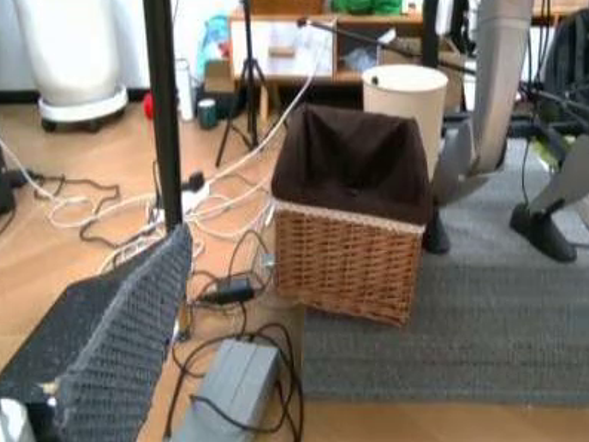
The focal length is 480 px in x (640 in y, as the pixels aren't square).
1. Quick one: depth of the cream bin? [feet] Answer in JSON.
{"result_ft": 4.2}
